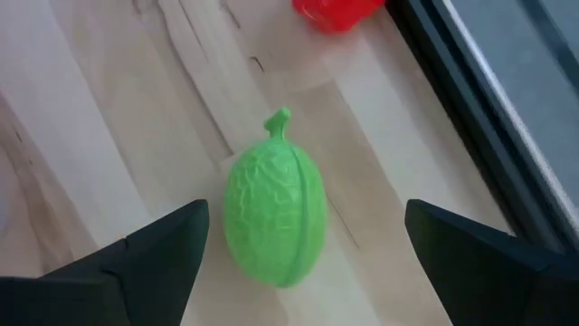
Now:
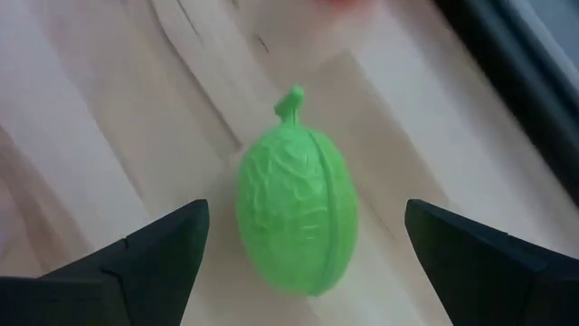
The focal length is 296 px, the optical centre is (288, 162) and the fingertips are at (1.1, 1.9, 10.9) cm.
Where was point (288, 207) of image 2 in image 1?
[268, 208]
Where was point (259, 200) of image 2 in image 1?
[244, 201]
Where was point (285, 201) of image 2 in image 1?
[266, 203]
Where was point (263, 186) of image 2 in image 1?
[249, 190]
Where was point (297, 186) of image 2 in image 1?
[277, 192]
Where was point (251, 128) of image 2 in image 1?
[242, 137]
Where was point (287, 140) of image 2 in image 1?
[272, 153]
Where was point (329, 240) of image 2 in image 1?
[300, 239]
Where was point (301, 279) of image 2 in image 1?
[274, 271]
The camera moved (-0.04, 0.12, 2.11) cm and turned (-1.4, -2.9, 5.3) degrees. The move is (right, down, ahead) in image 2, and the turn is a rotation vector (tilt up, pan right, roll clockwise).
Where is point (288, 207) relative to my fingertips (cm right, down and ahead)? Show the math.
Same point in image 1: (268, 208)
Lens distortion: small
With the camera's turn undone = (268, 208) rotated by (1.4, 2.9, -5.3) degrees = (287, 202)
Parallax in y = 202 - 207 = -5 px, too small to triangulate
Depth: about 10.5 cm
Right of the camera = (x - centre x) * depth / focal length = (288 - 288) * 10.5 / 296 = 0.0 cm
Down from the camera = (y - centre y) * depth / focal length = (207 - 162) * 10.5 / 296 = 1.6 cm
From the fingertips = (right, down, depth) - fingertips = (0.0, 1.6, 10.5) - (1.1, 1.9, 10.9) = (-1.1, -0.3, -0.4) cm
Between the fingers? yes
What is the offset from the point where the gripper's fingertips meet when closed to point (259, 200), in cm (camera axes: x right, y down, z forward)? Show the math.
Same point in image 1: (244, 201)
Lens distortion: small
With the camera's turn undone = (244, 201) rotated by (1.4, 2.9, -5.3) degrees = (263, 197)
Parallax in x = 263 - 259 = 4 px, too small to triangulate
Depth: about 10.7 cm
Right of the camera = (x - centre x) * depth / focal length = (259 - 288) * 10.7 / 296 = -1.0 cm
Down from the camera = (y - centre y) * depth / focal length = (200 - 162) * 10.7 / 296 = 1.4 cm
From the fingertips = (right, down, depth) - fingertips = (-1.0, 1.4, 10.7) - (1.1, 1.9, 10.9) = (-2.1, -0.5, -0.2) cm
Between the fingers? maybe
